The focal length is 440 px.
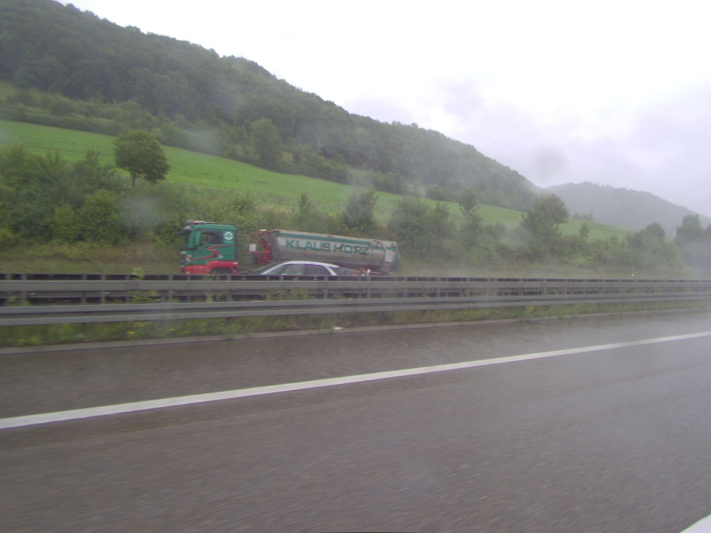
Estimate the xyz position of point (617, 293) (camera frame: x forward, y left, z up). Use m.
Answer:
(16.46, -10.12, -0.99)

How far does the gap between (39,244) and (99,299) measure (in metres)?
23.4

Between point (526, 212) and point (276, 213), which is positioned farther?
point (526, 212)

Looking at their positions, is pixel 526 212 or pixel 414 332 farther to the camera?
pixel 526 212

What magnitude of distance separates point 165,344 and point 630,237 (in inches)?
2928

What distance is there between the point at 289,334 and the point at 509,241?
43796 millimetres

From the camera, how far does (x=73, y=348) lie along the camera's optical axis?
7907 millimetres

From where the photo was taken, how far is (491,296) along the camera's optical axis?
13.0 meters

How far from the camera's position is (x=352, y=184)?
132ft

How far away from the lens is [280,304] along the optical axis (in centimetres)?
983

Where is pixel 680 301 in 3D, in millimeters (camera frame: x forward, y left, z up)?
(18902, -14478, -1483)

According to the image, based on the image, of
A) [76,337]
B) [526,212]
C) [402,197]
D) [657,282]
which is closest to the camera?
[76,337]

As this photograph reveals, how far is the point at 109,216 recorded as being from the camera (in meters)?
29.5

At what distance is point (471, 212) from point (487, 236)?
3.52 m

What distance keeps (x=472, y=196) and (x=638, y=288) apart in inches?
1452

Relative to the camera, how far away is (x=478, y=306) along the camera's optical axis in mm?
13055

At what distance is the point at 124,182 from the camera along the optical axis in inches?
1345

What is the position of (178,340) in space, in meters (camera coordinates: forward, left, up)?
(8.73, 3.46, -1.40)

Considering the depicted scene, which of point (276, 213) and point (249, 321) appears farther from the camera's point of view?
point (276, 213)

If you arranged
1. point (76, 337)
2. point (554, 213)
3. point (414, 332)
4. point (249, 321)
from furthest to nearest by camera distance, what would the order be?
point (554, 213)
point (414, 332)
point (249, 321)
point (76, 337)

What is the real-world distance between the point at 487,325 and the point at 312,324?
5650mm

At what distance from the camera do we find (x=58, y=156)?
30.4 metres

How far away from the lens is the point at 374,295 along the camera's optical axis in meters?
11.0
